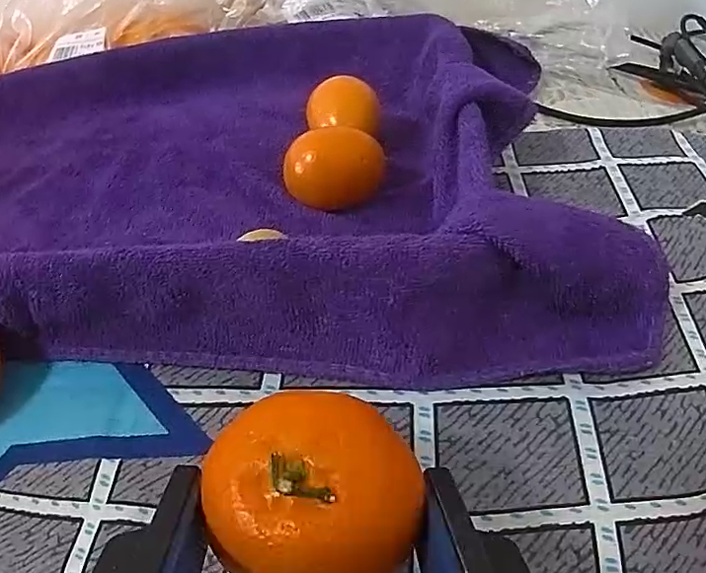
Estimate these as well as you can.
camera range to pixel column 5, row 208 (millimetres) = 254
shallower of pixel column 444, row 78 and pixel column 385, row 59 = pixel column 444, row 78
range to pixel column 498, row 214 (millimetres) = 156
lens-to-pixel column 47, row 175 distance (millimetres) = 273
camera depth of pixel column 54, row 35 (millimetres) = 384
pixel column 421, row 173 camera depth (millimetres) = 236
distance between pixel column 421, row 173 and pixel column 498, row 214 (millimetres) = 85
